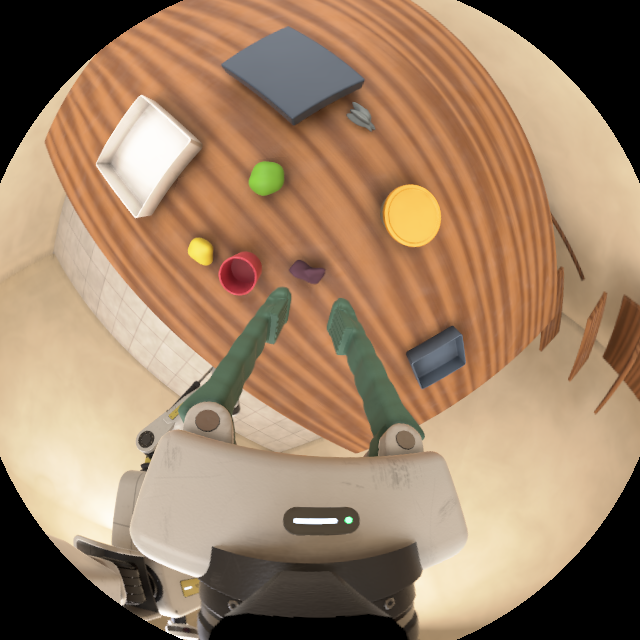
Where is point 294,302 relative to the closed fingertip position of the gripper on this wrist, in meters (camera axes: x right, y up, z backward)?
(-0.036, 0.023, -0.190)

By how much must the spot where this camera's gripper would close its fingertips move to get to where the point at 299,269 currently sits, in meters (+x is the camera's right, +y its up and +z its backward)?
(-0.023, 0.069, -0.135)

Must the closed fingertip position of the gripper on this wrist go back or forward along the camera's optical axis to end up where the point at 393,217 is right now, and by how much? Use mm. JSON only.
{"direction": "forward", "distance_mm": 75}

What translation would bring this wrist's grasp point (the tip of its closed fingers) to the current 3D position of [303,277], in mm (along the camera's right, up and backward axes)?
(-17, 58, -141)

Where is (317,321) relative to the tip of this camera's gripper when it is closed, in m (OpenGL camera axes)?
(0.004, -0.011, -0.211)

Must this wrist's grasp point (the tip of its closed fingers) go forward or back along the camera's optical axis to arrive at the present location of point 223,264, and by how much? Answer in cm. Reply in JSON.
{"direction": "forward", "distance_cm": 9.9}

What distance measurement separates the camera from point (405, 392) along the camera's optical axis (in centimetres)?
50.6

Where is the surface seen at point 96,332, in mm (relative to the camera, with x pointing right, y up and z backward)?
(-2082, -116, -1149)

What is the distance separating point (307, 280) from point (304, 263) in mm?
27

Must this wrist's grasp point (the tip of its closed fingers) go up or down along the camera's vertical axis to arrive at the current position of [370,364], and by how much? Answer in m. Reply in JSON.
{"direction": "down", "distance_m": 0.033}

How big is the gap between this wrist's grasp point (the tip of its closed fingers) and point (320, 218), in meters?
0.191

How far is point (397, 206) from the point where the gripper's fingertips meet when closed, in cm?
19.8

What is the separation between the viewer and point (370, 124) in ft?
0.698

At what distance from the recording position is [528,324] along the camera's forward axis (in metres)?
0.423

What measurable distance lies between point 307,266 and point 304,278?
0.020 metres

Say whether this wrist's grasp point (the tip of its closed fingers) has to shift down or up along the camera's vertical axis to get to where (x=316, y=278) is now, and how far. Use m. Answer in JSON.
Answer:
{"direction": "up", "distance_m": 0.058}

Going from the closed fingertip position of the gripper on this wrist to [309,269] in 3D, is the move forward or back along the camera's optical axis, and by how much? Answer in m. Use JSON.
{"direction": "forward", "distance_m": 0.136}

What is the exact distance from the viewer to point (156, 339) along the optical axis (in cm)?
134.8

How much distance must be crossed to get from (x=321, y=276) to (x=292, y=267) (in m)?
0.049

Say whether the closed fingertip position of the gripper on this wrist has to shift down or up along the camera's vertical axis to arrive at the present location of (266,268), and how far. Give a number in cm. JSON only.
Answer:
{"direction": "up", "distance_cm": 7.7}
